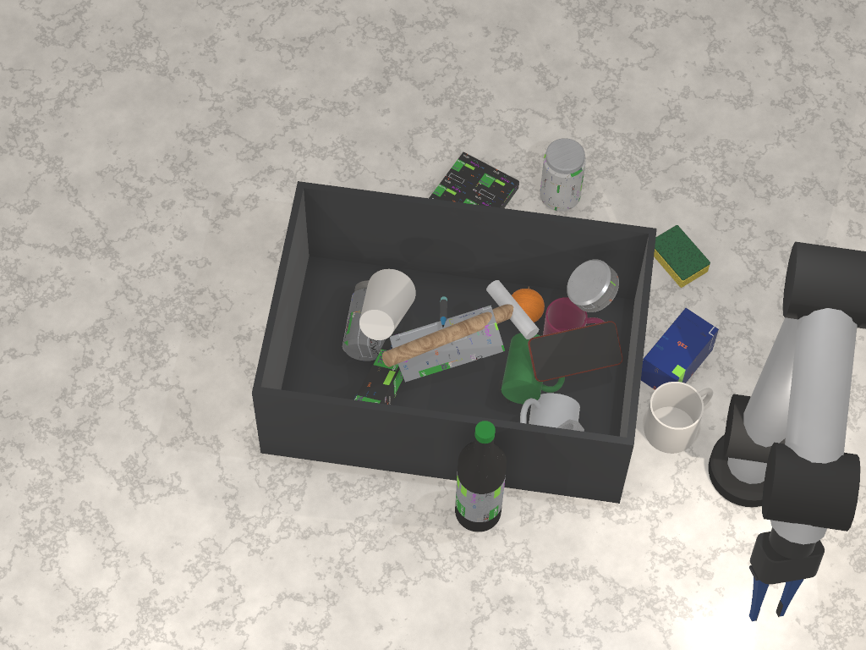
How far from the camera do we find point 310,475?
315.9 cm

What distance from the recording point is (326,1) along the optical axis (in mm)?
3642

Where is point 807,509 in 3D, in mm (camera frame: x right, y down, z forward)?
(483, 238, 2463)

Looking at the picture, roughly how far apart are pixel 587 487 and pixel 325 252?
634mm

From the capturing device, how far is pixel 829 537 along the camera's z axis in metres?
3.119

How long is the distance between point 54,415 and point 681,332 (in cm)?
106.2

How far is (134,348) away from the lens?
10.728ft

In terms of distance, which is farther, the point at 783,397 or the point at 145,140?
the point at 145,140

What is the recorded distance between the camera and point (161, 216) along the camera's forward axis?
3.401m

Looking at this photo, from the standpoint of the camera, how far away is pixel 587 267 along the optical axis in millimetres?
3178

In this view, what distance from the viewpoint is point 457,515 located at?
310.8 cm

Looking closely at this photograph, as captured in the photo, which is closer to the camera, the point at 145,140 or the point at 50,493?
the point at 50,493

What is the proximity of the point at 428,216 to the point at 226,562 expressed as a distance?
661 millimetres

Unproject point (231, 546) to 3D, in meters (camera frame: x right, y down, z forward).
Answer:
(-0.327, 0.358, 3.095)

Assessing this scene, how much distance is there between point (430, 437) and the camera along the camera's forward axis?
3.032m

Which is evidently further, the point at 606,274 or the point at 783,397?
the point at 606,274

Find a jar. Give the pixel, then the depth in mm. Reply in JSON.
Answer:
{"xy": [562, 174], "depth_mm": 3317}

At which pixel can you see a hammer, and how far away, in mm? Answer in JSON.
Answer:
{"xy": [467, 327], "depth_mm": 3061}

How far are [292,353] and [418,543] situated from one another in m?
0.410
